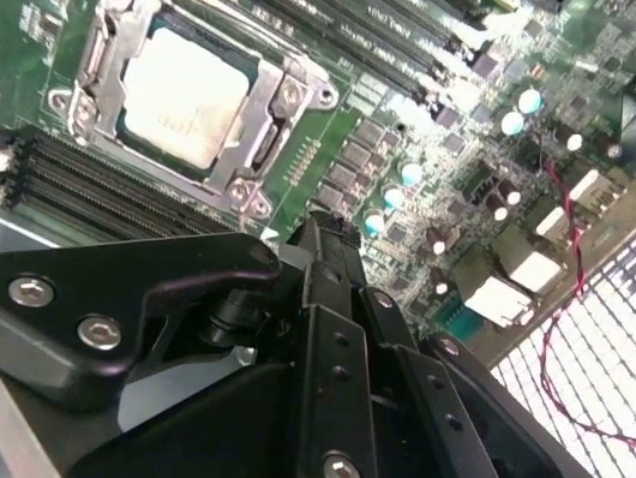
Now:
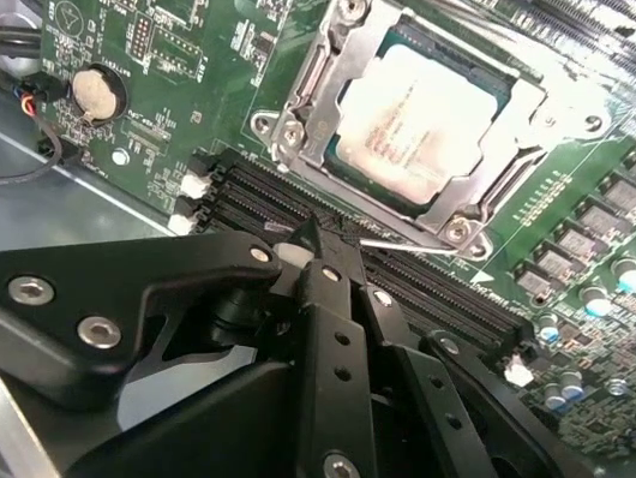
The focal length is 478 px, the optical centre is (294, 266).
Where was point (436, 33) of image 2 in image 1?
[192, 20]
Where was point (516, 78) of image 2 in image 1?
[260, 59]
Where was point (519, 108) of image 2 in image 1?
[266, 84]
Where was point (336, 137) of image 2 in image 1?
[123, 111]
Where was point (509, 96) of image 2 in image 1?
[257, 74]
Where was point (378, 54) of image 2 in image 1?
[148, 36]
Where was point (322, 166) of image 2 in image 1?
[116, 138]
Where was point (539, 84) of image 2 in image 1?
[278, 64]
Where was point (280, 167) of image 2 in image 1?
[78, 140]
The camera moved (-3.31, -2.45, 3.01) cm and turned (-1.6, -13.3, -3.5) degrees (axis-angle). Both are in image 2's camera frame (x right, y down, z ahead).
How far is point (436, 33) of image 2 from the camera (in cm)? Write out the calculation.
In image 1: (192, 20)
Lens distortion: small
Without the rotation = (192, 20) rotated by (1.6, 13.3, 3.5) degrees = (319, 5)
Parallax in x = 319 - 436 = -117 px
Pixels from centre = 319 - 294 = 25 px
Depth = (focal length * move right - pixels from centre * move ahead) / parallax = (478 * (-3.31) - 25 * 3.01) / (-117) = (-1582.18 - 75.25) / (-117) = -1657.43 / (-117) = 14.2 cm
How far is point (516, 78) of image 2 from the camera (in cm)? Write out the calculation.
In image 1: (260, 59)
Lens distortion: small
Without the rotation = (260, 59) rotated by (1.6, 13.3, 3.5) degrees = (385, 42)
Parallax in x = 385 - 516 = -131 px
Pixels from centre = 385 - 294 = 91 px
Depth = (focal length * move right - pixels from centre * move ahead) / parallax = (478 * (-3.31) - 91 * 3.01) / (-131) = (-1582.18 - 273.91) / (-131) = -1856.09 / (-131) = 14.2 cm
